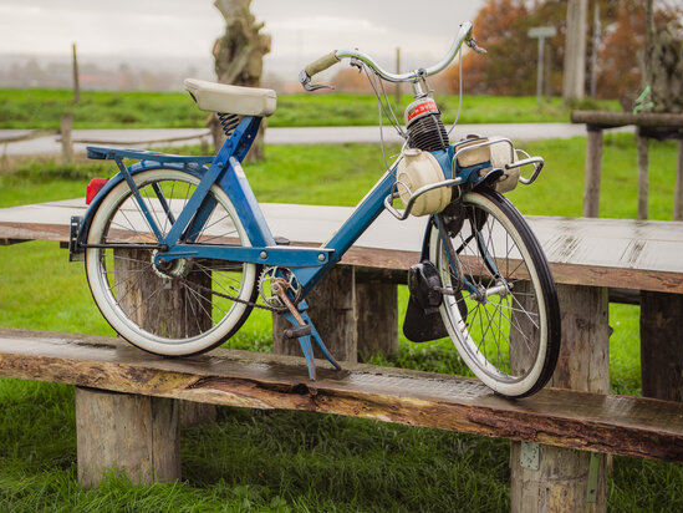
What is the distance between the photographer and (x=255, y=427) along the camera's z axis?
13.4 ft

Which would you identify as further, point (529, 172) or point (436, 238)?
point (529, 172)

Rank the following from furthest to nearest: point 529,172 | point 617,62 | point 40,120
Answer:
1. point 617,62
2. point 40,120
3. point 529,172

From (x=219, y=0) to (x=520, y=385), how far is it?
8.19m

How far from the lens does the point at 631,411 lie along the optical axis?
268 cm

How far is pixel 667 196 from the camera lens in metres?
10.8

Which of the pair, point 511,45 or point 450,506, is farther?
point 511,45

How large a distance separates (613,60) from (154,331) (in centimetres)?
2677

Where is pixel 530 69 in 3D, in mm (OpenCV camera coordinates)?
(6283, -6223, 28806)

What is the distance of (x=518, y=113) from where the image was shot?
1873cm

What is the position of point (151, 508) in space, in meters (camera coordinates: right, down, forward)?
(-0.68, 0.90, 3.07)

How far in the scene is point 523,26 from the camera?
28.3 metres

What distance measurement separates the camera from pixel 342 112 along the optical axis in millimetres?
18175

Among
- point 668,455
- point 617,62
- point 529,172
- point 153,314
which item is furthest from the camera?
point 617,62

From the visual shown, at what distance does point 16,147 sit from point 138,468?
10020mm

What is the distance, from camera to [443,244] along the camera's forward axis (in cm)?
282

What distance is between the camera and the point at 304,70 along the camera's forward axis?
289cm

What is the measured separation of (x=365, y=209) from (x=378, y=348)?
222 centimetres

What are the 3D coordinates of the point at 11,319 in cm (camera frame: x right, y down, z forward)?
(-219, 42, 569)

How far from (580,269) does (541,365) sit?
1.33ft

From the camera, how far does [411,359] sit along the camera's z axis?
5094mm

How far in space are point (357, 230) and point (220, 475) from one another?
1.33m

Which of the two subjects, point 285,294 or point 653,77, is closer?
point 285,294
